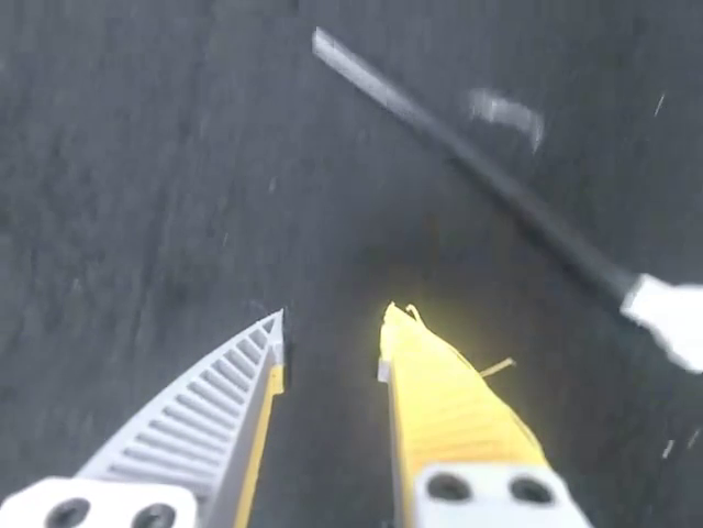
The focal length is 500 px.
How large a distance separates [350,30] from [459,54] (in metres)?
0.032

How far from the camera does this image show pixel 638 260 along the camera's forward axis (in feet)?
0.521

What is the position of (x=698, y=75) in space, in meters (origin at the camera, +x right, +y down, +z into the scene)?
(0.109, -0.055, 0.151)

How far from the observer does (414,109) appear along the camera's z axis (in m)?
0.146

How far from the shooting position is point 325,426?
15.9 centimetres

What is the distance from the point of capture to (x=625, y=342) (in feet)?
0.535

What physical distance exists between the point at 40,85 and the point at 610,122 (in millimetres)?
165

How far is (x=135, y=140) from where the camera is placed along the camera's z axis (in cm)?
14.2

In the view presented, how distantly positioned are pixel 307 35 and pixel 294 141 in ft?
0.096

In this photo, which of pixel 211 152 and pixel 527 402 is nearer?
pixel 211 152

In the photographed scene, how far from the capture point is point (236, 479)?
0.275 feet

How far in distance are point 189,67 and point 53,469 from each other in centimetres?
12.7

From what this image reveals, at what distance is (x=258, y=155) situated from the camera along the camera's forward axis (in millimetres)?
144

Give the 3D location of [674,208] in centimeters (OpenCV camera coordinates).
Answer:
(10.5, -1.5, 15.7)

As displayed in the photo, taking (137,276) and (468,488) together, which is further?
(137,276)

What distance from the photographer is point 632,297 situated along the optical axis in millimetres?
160

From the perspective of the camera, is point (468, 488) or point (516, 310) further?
point (516, 310)
